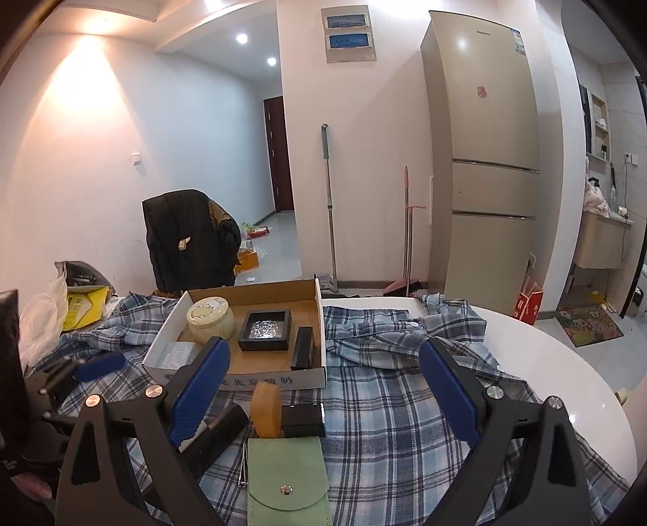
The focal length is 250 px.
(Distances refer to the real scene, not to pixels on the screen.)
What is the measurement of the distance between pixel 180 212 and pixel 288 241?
1.77m

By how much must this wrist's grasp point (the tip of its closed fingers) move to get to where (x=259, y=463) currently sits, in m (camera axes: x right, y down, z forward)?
(-0.058, 0.138, 0.040)

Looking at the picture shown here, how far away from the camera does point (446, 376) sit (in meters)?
0.08

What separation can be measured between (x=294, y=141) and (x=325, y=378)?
1.59 metres

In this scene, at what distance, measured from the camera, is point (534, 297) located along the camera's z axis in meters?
1.09

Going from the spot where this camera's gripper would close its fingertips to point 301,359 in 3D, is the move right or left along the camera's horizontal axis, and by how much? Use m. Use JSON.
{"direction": "left", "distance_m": 0.024}

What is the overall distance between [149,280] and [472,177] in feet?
7.82

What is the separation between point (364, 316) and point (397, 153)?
136.2cm

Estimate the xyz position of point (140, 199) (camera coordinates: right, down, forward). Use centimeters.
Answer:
(-151.1, -59.0, 160.4)

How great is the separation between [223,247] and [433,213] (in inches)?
53.21

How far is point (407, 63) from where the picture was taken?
1.11 m

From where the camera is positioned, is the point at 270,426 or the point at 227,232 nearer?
the point at 270,426

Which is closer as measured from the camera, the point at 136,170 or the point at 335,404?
the point at 335,404

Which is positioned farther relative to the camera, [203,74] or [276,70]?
[276,70]

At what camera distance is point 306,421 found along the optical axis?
198 millimetres

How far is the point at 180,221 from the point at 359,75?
1461 millimetres

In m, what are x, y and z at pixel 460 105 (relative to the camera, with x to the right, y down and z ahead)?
(0.624, -0.741, 0.809)

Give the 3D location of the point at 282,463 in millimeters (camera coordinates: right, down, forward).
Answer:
(-35, 174, 171)

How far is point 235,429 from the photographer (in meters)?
0.20

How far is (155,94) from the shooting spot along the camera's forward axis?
1.45 metres

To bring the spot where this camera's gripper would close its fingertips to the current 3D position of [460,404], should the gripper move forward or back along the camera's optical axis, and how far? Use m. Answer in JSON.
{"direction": "back", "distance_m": 0.064}

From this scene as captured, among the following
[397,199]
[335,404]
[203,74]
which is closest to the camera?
[335,404]

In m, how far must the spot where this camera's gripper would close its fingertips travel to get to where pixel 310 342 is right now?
0.17

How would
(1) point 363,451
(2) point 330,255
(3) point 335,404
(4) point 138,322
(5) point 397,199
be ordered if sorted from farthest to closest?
1. (2) point 330,255
2. (5) point 397,199
3. (4) point 138,322
4. (3) point 335,404
5. (1) point 363,451

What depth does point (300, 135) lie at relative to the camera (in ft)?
4.82

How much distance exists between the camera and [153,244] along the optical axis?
1305 mm

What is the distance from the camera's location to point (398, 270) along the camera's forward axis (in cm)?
173.1
